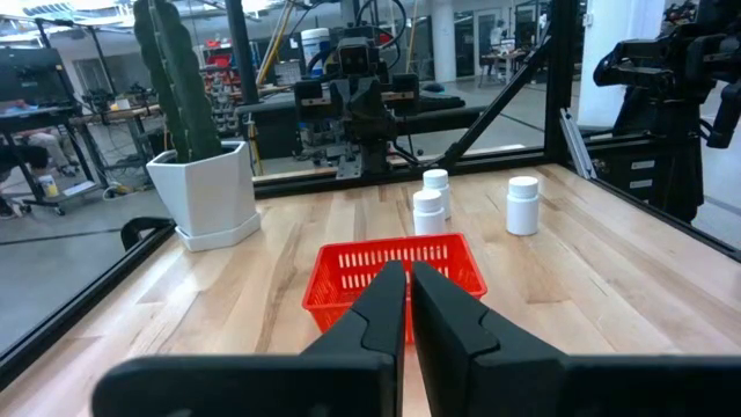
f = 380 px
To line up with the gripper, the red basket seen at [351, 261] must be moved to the right in this image.
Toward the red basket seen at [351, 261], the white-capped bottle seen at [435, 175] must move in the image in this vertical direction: down.
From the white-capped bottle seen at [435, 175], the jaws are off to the left as seen in the photo.
